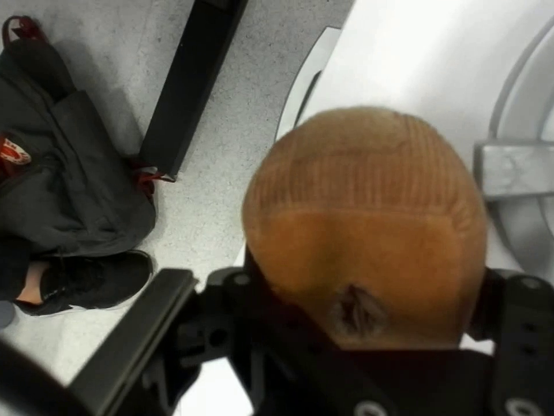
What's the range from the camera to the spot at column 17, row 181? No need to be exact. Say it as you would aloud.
Six hundred twenty-one millimetres.

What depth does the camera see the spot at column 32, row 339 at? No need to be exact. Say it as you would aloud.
Nine hundred five millimetres.

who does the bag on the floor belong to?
can't tell from the photo

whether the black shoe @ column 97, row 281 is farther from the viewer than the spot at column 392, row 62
Yep.

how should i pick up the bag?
lift it by the top handle

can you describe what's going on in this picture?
a dark gripper is up close to a rounded orange-brown object with a ribbed band and a small dark hole in it, over a white surface. off to the left there's a dark bag on a speckled grey floor, next to someone's foot in a black shoe. a black bar or leg also runs along the floor near the bag.

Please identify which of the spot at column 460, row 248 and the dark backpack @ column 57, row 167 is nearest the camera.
The spot at column 460, row 248.

